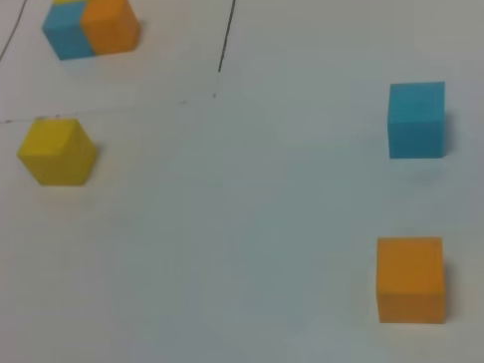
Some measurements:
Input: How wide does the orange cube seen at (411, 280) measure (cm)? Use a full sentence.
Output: To grasp the orange cube seen at (411, 280), the gripper must open about 3.9cm.
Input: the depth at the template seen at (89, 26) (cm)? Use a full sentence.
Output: From the lens, the template seen at (89, 26) is about 59.5cm away.
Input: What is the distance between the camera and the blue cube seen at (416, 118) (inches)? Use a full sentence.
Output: In camera coordinates, the blue cube seen at (416, 118) has a depth of 17.1in.
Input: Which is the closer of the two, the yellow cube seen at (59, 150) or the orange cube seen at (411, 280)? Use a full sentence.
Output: In this photo, of the yellow cube seen at (59, 150) and the orange cube seen at (411, 280), the one closer to the camera is the orange cube.
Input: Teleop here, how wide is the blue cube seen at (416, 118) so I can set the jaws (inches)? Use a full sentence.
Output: Measured across, the blue cube seen at (416, 118) comes to 1.6in.
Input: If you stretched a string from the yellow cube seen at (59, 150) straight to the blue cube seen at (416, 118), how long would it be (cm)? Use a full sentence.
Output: A string stretched from the yellow cube seen at (59, 150) to the blue cube seen at (416, 118) would measure 28.2cm.
